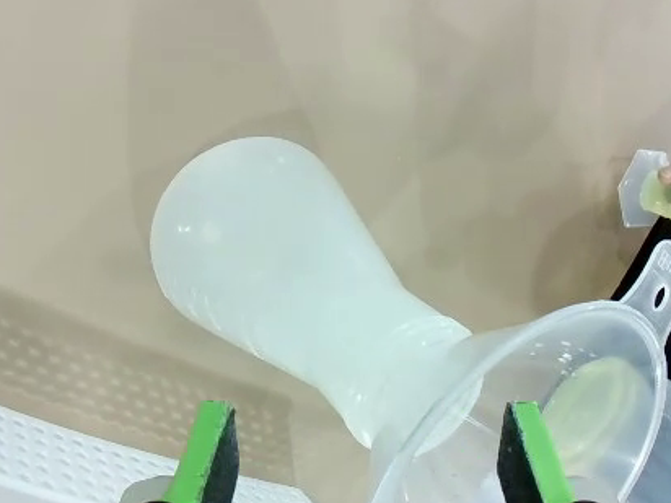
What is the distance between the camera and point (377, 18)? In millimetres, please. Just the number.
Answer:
303
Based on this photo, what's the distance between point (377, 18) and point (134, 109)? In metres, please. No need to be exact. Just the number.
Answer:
0.14
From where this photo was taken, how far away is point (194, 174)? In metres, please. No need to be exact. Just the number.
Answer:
0.28
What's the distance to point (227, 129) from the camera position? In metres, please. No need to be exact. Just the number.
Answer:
0.29
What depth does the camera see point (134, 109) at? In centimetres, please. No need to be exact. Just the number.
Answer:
26
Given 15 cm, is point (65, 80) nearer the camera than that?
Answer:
no
